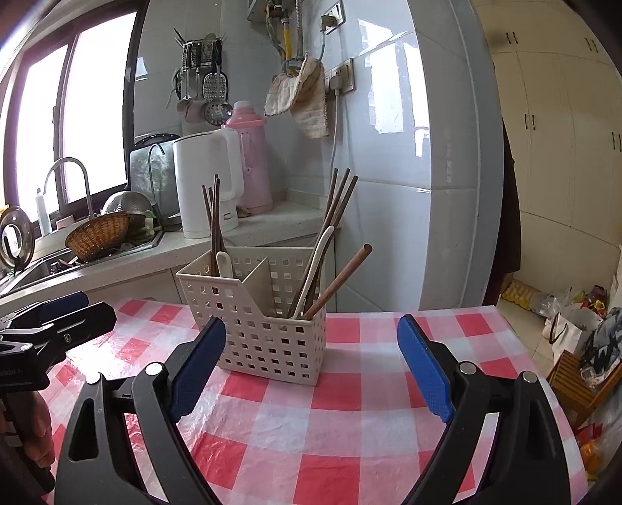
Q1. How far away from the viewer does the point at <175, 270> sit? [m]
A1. about 0.509 metres

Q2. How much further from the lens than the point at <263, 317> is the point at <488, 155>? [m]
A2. about 0.167 metres

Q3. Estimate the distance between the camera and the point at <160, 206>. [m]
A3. about 0.828 metres

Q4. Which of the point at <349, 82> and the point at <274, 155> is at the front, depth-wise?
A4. the point at <349, 82>

